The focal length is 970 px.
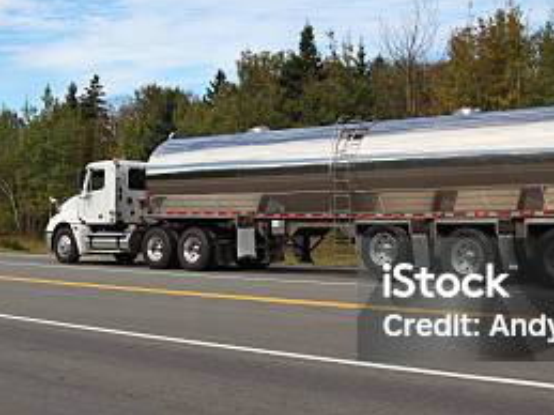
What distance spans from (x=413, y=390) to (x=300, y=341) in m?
2.87

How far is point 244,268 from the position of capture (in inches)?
977

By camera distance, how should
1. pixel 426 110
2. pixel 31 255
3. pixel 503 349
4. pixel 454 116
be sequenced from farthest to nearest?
pixel 426 110 > pixel 31 255 > pixel 454 116 > pixel 503 349

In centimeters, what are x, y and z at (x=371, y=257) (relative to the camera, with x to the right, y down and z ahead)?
(201, 107, 2106)

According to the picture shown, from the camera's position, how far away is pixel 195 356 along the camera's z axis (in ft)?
32.7

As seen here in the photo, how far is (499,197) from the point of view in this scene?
18758 mm

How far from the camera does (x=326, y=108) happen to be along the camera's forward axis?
57.1 meters

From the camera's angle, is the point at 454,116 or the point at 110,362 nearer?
the point at 110,362

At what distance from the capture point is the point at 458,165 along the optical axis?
19340mm

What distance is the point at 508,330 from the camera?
1186cm

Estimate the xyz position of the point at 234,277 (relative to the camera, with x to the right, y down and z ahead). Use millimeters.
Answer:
(-934, 1500, 21173)

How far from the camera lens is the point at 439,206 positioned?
19700 mm

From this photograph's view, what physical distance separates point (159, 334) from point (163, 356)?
5.19 feet

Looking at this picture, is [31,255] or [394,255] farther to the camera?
[31,255]

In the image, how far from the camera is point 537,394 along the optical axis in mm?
7850

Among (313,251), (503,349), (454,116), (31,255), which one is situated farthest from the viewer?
(31,255)

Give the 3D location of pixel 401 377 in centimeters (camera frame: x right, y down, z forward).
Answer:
(109, 149, 869)

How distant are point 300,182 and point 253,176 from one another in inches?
55.9

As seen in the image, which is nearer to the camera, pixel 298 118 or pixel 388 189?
pixel 388 189

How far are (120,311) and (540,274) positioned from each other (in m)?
8.16

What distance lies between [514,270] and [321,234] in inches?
207

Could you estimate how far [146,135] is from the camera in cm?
7882

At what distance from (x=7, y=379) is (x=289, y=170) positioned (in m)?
14.0
